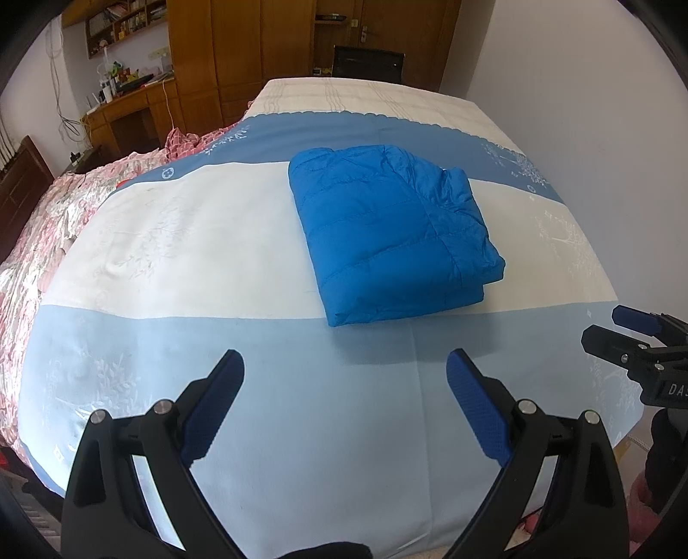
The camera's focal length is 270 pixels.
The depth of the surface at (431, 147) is 62.2 cm.
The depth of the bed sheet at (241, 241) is 38.7 cm.
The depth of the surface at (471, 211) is 33.5 cm.
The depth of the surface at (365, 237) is 31.7 cm.
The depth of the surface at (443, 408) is 28.6 cm.
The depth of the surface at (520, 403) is 7.2 cm.
